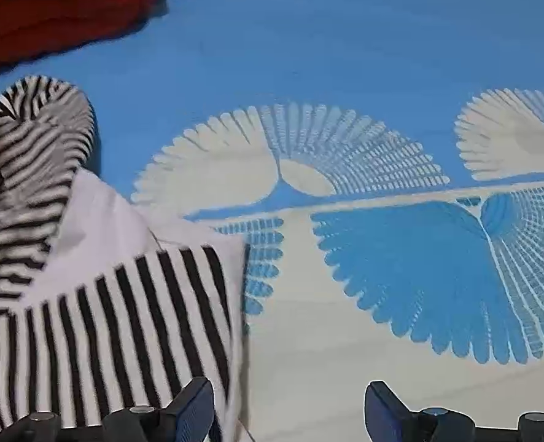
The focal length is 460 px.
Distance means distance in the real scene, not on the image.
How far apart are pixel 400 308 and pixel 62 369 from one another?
0.24 metres

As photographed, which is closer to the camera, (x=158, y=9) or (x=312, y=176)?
(x=312, y=176)

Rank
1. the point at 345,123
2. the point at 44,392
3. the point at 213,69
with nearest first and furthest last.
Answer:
the point at 44,392
the point at 345,123
the point at 213,69

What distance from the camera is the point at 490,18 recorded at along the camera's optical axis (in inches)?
25.09

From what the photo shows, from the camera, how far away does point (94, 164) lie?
44.8cm

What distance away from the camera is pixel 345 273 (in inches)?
12.80

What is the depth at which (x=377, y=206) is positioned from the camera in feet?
1.21

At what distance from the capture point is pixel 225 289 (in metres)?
0.31

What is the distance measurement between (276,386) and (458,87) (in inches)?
15.89

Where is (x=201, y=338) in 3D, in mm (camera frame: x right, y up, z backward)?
(-46, -74, -283)

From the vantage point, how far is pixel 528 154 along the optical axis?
403 millimetres

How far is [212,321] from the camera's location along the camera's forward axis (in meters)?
0.29

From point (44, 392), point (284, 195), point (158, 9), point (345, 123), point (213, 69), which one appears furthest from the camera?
point (158, 9)

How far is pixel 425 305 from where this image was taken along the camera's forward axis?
11.79 inches

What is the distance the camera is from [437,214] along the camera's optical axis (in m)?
0.36

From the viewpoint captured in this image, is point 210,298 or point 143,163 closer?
point 210,298

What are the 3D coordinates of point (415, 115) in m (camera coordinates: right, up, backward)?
(0.147, 0.113, -0.455)

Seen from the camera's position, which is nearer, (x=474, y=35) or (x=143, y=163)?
(x=143, y=163)

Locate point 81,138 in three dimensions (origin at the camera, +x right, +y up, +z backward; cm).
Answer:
(-18.7, 8.5, -42.2)

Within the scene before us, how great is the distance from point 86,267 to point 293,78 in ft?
1.04

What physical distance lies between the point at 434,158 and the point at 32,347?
1.227 feet

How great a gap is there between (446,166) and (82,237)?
0.33 meters

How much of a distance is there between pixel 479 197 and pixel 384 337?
0.17 m
